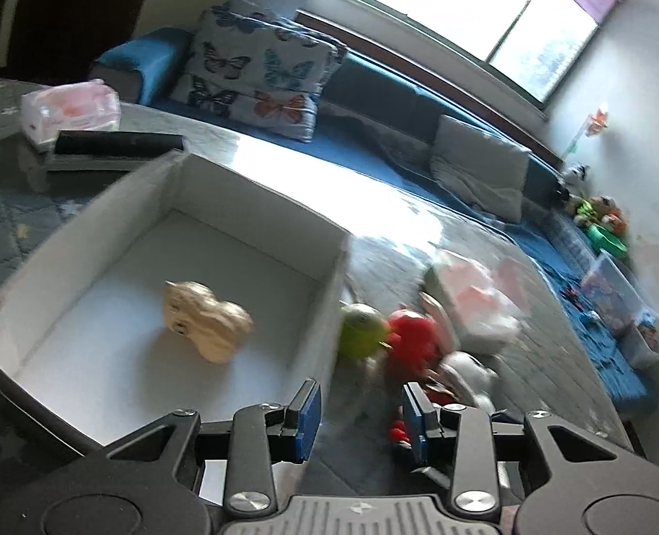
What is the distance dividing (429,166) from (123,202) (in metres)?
1.877

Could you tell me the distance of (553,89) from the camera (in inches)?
101.18

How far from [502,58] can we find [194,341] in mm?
3067

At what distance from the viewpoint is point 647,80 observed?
1.714 meters

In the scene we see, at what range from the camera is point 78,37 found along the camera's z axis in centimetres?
150.6

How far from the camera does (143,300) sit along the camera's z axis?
286 mm

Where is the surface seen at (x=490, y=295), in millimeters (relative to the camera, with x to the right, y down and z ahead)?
(175, 29, 399)

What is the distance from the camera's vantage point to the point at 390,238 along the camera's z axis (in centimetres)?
53.7

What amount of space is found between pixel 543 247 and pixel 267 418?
219.3 centimetres

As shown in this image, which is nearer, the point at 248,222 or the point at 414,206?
the point at 248,222

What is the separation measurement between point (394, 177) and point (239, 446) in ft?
5.438

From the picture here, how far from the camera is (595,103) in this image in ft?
7.039

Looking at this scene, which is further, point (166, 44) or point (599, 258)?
point (599, 258)

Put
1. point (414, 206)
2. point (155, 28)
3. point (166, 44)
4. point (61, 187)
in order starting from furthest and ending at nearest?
1. point (155, 28)
2. point (166, 44)
3. point (414, 206)
4. point (61, 187)

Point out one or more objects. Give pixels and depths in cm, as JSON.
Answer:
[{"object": "long blue sofa", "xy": [413, 103], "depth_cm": 183.1}]

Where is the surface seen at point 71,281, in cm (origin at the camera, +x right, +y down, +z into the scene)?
(-18.6, 0.6, 23.5)

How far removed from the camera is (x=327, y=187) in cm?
56.9

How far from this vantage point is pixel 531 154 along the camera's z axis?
214.6cm
